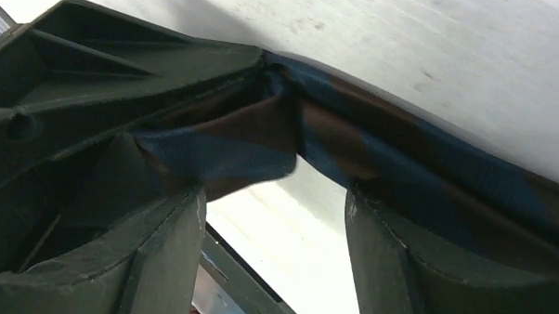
Input: Should the hand be moved left or right to match up with the fabric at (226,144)?
Output: Left.
Input: How far should the end effector advance along its axis to be level with the fabric?
Output: 9 millimetres.
